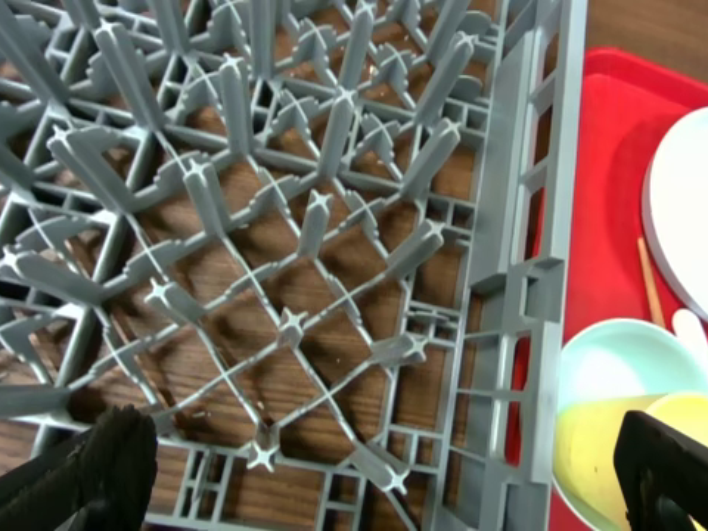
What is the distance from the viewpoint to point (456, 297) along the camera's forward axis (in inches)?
11.57

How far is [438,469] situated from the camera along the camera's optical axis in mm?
259

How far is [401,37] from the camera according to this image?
33.5cm

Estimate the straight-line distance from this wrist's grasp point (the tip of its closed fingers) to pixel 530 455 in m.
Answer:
0.124

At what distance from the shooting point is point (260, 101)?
0.296m

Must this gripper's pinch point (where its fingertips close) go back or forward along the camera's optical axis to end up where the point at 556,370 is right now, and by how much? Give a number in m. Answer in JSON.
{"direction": "forward", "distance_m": 0.101}

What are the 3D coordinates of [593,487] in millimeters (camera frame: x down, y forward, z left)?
(110, 227, -119)

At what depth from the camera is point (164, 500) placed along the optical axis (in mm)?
250

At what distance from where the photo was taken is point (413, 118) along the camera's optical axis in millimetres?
304

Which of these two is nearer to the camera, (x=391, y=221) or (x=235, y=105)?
(x=235, y=105)

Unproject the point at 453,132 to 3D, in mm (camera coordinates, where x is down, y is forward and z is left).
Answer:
(-63, 222, -47)

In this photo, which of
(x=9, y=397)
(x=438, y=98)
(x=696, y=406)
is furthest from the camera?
(x=438, y=98)

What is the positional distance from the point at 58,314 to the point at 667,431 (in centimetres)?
26.6

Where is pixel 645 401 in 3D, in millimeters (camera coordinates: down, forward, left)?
(66, 222, -142)

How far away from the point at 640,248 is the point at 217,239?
0.288 metres

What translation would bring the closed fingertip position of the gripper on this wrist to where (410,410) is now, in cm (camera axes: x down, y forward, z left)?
(5.1, 18.2, -2.8)

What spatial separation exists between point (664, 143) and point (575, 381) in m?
0.185

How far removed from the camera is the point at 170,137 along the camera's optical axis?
0.942ft

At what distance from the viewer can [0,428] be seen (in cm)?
24.9

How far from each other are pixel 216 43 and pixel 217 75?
0.044 m

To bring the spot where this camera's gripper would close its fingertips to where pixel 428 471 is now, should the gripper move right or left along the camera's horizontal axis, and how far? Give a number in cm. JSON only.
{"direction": "right", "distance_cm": 3.6}

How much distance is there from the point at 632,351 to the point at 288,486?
0.219 metres

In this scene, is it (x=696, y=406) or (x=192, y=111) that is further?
(x=192, y=111)

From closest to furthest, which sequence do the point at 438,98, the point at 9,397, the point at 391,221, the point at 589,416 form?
the point at 9,397 < the point at 589,416 < the point at 438,98 < the point at 391,221

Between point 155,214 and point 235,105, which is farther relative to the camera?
point 155,214

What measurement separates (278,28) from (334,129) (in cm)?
13.4

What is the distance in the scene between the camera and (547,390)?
0.636 ft
